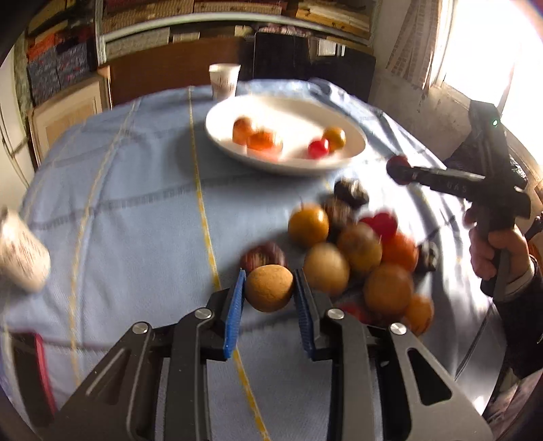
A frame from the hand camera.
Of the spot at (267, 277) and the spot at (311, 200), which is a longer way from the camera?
Farther: the spot at (311, 200)
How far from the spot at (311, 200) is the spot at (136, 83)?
Close to 125.4 cm.
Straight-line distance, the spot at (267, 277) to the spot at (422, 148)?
It comes to 50.0 cm.
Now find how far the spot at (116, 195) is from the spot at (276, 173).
About 21.0 cm, straight-line.
